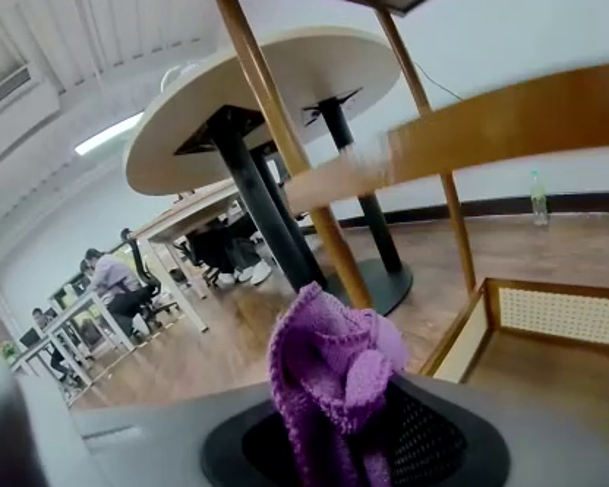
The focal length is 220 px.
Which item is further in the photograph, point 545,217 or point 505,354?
point 545,217

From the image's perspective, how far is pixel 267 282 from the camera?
5.446 feet

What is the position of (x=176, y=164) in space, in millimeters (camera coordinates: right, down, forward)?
(-387, -234, 640)

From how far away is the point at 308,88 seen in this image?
1.796ft

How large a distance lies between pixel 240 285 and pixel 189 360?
36.55 inches

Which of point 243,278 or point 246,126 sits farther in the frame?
point 243,278

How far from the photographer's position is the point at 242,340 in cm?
99.1

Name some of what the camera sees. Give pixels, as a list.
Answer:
- cloth (331, 394)

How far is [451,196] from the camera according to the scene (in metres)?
0.280

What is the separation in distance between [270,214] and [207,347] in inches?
35.03

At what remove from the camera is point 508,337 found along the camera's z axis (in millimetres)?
276

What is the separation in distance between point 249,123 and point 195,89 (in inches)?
10.73

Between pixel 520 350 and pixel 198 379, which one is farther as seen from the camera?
pixel 198 379

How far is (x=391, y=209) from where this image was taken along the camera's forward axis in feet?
5.059

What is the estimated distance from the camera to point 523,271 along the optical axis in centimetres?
44.8

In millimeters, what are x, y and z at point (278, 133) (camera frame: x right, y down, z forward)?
(-22, -85, 169)

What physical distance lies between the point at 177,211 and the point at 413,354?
4.714 ft

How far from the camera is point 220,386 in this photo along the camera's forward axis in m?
0.729
